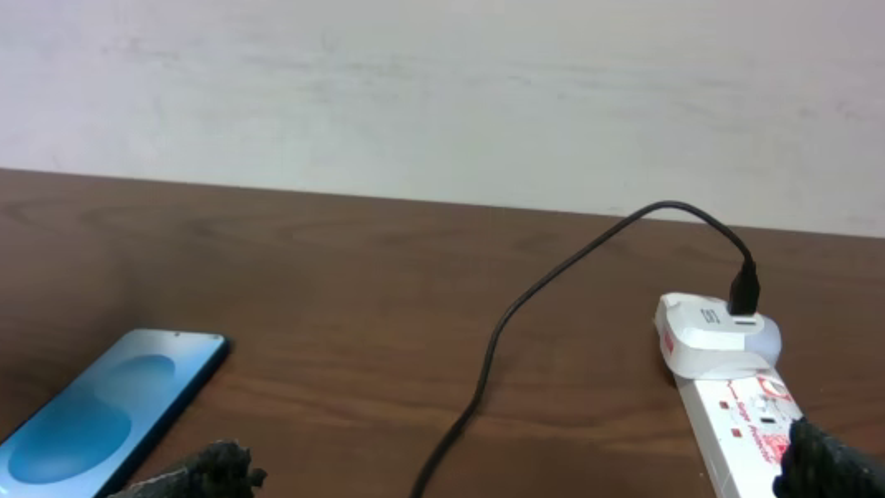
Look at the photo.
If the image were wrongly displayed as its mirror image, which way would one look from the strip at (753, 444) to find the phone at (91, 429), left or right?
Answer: right
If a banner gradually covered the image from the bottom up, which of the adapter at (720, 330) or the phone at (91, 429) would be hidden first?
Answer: the phone
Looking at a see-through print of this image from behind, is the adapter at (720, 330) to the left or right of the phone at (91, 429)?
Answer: left
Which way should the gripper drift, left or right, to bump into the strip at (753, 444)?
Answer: right
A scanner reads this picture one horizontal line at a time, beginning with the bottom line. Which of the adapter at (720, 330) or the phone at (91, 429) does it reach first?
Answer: the phone
